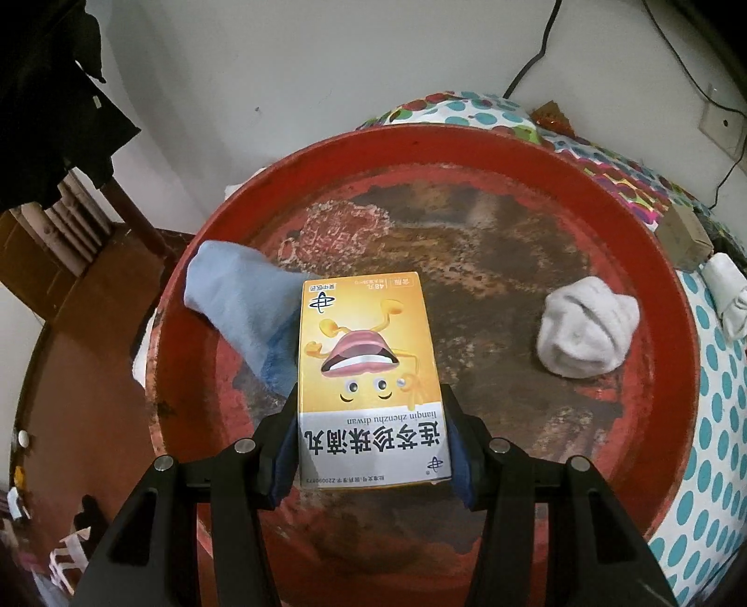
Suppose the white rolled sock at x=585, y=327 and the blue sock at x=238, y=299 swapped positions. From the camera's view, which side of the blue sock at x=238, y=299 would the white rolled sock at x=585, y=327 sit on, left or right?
left

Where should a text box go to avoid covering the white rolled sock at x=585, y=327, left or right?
left

